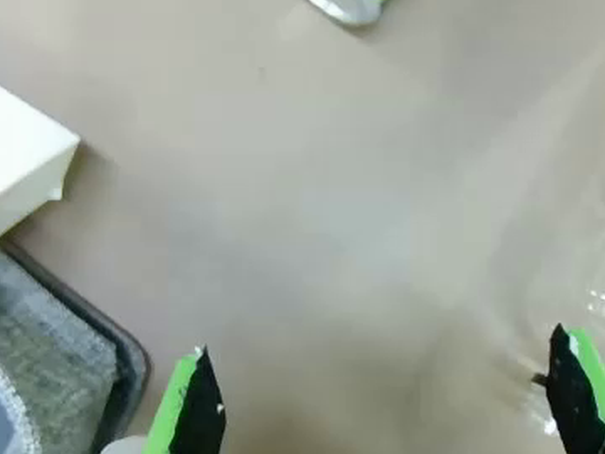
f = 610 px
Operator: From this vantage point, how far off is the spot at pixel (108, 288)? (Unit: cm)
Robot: Estimated at 25.0 cm.
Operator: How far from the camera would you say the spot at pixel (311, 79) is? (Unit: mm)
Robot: 260 mm or so.
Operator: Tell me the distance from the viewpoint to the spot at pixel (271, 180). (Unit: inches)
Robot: Its depth is about 10.1 in.
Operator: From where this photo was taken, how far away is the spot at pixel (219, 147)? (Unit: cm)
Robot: I'd say 25.6 cm.
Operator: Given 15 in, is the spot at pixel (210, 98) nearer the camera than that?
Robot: yep
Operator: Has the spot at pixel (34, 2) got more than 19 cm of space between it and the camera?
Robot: yep
